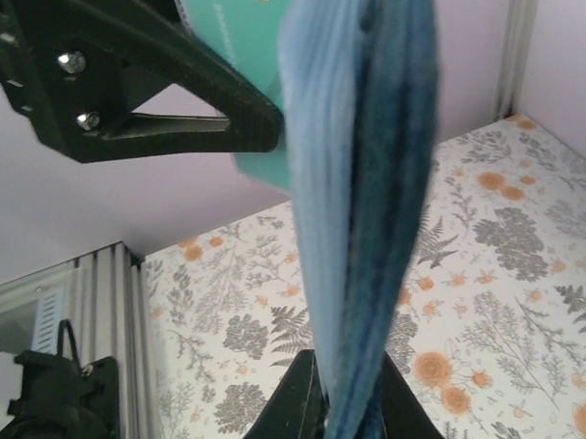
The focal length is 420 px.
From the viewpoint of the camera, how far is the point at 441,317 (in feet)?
1.637

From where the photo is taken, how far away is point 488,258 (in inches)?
21.14

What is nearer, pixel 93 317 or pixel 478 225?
pixel 478 225

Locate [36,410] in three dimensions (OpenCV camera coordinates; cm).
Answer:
(-22.5, 16.9, 39.0)

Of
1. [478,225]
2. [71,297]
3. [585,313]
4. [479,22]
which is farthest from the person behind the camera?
[71,297]

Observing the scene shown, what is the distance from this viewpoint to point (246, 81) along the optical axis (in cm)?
12.5

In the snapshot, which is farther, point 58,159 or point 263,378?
point 58,159

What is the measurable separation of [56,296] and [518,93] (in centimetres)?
84.1

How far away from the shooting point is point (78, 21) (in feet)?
0.394

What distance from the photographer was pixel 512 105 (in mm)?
725

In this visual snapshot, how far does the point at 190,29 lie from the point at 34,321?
25.97 inches

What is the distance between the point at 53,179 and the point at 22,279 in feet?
0.669

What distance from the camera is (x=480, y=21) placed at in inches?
24.23

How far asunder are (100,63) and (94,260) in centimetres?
62.9

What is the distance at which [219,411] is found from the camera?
49.3 cm

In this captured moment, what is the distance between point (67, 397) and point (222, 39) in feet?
1.379

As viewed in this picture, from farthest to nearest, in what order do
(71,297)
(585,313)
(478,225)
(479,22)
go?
(71,297) → (479,22) → (478,225) → (585,313)

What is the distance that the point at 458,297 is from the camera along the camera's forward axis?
0.510 m

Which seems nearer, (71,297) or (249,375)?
(249,375)

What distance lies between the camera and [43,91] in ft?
0.447

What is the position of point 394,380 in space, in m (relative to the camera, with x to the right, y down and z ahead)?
(0.018, 0.029, 0.072)

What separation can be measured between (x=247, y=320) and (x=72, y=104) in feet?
1.498

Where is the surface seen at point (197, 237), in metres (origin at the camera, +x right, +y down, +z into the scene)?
(-0.152, 0.030, 0.692)
